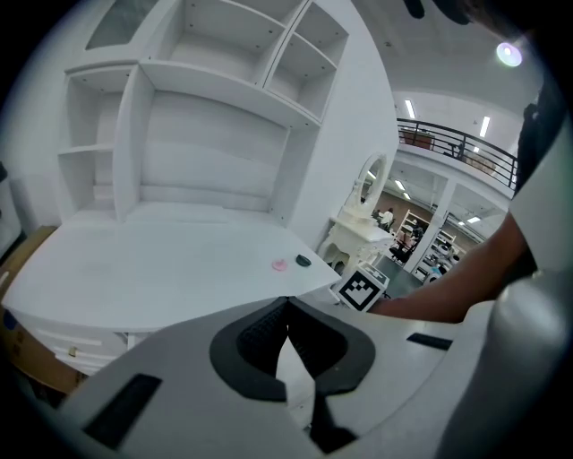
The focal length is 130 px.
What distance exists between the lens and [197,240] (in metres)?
0.38

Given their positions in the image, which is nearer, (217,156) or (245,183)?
(217,156)

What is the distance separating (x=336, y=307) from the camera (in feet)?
0.28

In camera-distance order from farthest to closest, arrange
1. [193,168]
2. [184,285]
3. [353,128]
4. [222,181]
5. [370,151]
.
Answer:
[370,151] > [353,128] > [222,181] > [193,168] > [184,285]

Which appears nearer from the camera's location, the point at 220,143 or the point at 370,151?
the point at 220,143

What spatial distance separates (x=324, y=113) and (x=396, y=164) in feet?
15.69

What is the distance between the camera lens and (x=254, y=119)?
0.55 m

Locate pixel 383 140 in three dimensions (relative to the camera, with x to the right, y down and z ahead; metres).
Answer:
(1.130, -1.044, 1.186)

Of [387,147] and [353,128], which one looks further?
[387,147]

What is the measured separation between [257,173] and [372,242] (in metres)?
1.07

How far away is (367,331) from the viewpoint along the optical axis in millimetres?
51

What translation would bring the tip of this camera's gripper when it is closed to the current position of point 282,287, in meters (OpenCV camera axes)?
(-0.016, 0.092, 0.222)

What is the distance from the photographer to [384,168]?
1.35 meters

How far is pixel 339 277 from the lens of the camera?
0.45m

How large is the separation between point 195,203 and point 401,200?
6376 mm

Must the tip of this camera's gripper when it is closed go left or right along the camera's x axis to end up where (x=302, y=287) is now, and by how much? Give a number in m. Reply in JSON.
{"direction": "right", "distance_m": 0.038}

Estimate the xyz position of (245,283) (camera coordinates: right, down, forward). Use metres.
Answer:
(-0.095, 0.127, 0.305)

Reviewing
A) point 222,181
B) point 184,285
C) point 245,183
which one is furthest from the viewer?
point 245,183

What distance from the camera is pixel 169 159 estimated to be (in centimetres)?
45.0

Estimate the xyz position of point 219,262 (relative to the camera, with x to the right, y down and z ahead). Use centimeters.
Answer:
(-17.6, 8.4, 33.7)

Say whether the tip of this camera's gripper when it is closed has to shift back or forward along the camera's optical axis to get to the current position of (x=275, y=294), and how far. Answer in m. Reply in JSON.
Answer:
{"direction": "forward", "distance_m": 0.193}

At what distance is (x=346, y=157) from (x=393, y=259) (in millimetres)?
3614

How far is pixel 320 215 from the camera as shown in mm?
1194

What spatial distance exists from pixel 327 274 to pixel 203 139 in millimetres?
764

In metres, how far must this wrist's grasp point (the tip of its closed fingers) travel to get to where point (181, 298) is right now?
0.25

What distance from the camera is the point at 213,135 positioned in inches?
19.83

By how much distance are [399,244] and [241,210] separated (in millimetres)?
4569
